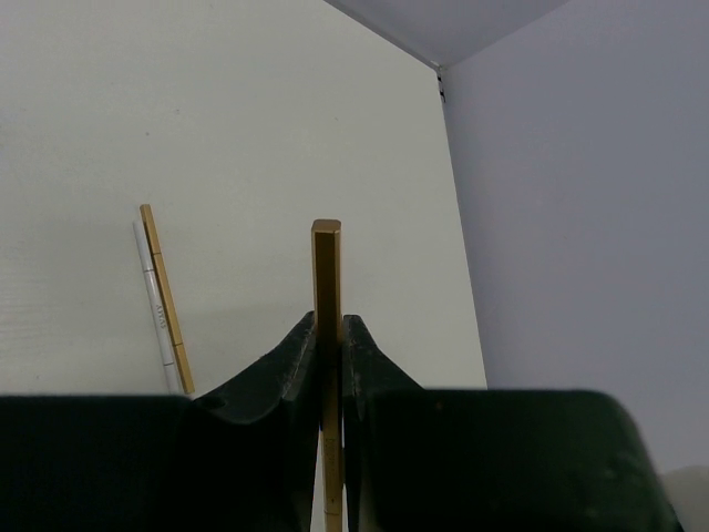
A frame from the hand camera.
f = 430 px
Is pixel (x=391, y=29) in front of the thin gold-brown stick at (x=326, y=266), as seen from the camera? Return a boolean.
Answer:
false
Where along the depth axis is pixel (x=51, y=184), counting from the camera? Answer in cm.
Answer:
Maybe 29.5 centimeters.
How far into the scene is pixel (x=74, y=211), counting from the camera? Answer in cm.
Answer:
Roughly 30.3 centimeters from the viewpoint.
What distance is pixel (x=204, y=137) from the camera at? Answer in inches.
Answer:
15.4 inches.
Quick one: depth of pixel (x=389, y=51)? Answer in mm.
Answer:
Approximately 651 millimeters.
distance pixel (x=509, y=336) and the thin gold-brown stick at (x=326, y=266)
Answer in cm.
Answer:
roughly 67.4 centimeters
